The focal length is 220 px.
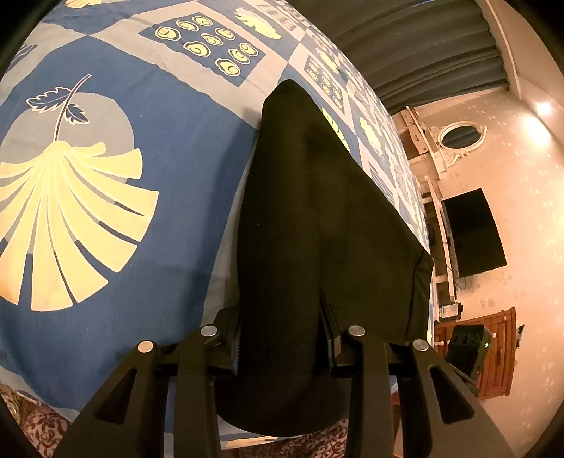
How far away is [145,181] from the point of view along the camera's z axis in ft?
0.349

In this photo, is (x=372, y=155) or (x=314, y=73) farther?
(x=372, y=155)

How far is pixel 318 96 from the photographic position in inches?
13.80

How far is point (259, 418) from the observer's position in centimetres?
6.5

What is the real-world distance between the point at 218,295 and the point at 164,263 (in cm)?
3.7

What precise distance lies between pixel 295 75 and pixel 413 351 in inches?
16.12

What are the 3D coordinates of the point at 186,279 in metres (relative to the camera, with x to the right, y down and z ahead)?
(-0.054, 0.024, 0.111)

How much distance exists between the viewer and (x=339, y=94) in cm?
46.6

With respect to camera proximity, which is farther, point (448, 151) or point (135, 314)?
point (448, 151)

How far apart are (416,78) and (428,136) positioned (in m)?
0.862

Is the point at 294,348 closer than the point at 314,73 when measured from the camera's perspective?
Yes

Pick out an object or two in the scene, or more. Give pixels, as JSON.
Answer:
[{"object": "dark TV", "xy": [472, 233]}, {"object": "blue patterned bed sheet", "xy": [106, 106]}, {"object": "patterned rug", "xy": [39, 433]}, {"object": "wooden cabinet", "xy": [494, 352]}]

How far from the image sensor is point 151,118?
115 mm

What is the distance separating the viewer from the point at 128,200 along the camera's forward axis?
9.7 centimetres

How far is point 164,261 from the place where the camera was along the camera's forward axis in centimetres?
10.5

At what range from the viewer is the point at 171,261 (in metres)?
0.108

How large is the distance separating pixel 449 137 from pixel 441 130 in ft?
0.576

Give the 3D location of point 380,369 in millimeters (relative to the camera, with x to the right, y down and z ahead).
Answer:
(30, 41, 53)
